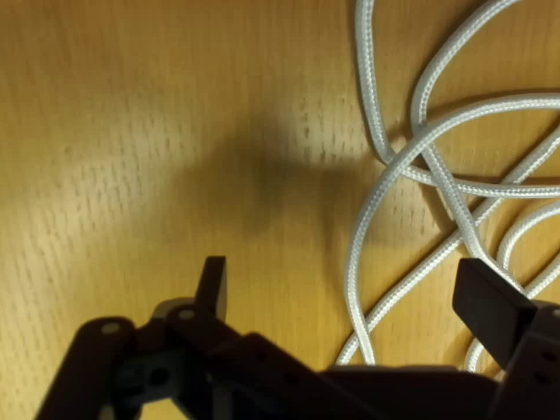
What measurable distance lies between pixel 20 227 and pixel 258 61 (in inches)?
4.81

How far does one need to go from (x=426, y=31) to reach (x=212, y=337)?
14.6 cm

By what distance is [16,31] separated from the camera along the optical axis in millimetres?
155

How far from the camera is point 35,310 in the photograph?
0.628ft

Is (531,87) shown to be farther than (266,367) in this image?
Yes

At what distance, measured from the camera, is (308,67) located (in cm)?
17.3

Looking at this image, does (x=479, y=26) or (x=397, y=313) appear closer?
(x=479, y=26)

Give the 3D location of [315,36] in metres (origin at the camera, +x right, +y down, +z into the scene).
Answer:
(0.014, -0.068, 0.170)

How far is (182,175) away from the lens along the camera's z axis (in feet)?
0.592

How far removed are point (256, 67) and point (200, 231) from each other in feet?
0.244

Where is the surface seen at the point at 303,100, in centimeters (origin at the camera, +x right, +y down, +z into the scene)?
(1.0, -4.5, 17.7)

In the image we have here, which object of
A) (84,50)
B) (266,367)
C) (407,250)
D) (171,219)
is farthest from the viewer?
(407,250)

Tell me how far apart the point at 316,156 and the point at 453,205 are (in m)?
0.065

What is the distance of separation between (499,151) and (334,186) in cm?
7.5

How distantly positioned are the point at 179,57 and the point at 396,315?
158 mm

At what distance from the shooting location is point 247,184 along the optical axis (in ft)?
0.609

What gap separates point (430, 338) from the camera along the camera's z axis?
22.5cm

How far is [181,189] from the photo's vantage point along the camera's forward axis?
0.182 m

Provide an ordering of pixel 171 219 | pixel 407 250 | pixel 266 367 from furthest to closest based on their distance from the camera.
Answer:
pixel 407 250, pixel 171 219, pixel 266 367

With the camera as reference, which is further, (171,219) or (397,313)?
(397,313)

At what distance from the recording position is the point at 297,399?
0.254 feet

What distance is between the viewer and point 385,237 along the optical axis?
0.203m

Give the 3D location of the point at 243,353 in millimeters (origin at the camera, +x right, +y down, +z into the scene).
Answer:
(-8, 31, 91)
